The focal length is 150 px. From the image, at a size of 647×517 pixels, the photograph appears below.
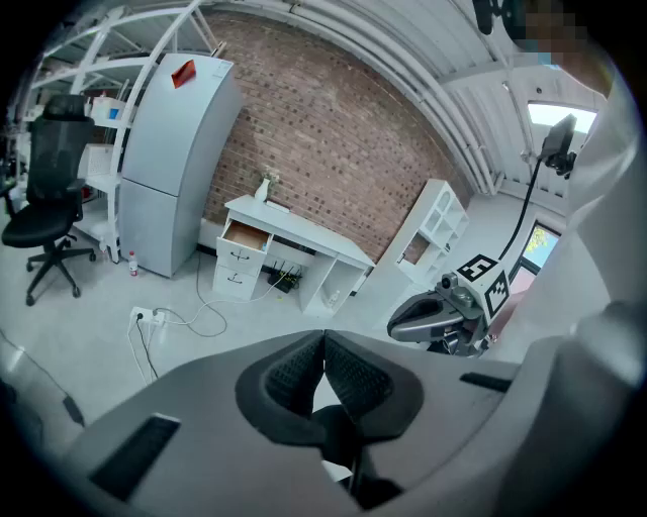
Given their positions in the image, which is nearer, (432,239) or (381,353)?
(381,353)

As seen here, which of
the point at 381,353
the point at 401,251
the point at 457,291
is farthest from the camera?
the point at 401,251

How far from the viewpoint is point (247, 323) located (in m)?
1.08

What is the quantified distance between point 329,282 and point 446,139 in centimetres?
270.1

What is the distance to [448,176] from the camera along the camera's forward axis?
1.91m

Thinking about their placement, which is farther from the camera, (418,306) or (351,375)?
(418,306)

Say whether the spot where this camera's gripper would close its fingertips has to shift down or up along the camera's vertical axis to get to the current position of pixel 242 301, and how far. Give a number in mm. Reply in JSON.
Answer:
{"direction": "down", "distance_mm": 346}

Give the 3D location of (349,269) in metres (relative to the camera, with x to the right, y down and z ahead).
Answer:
(0.242, 0.127, 1.529)

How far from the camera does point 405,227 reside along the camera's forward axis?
194.7 centimetres

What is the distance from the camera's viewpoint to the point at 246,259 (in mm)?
952

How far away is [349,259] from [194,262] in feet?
5.05

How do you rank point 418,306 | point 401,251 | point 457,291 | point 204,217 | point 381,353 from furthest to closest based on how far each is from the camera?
1. point 401,251
2. point 204,217
3. point 418,306
4. point 457,291
5. point 381,353

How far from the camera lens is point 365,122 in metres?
1.32

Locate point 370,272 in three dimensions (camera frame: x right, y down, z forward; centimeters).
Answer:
(67.3, 23.3, 222.0)

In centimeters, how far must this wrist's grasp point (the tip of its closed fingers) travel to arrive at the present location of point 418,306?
20.2

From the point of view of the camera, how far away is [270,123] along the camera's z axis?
1.13m

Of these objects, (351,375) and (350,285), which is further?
(350,285)

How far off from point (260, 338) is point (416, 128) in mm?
2872

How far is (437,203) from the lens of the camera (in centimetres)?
164.3

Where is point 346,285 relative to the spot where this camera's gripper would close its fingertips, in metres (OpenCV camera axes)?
(0.204, 0.239, 1.415)

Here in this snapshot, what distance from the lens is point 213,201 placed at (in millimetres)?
1309

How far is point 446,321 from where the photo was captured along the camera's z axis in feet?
0.57

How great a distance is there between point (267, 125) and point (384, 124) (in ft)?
4.23

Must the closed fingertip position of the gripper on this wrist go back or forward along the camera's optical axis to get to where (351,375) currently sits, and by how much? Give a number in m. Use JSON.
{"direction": "back", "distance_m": 0.035}

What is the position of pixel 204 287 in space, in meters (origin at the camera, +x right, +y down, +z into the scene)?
(-1.054, 0.270, 1.120)

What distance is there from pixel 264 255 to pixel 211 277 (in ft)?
2.59

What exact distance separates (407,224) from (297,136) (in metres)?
1.72
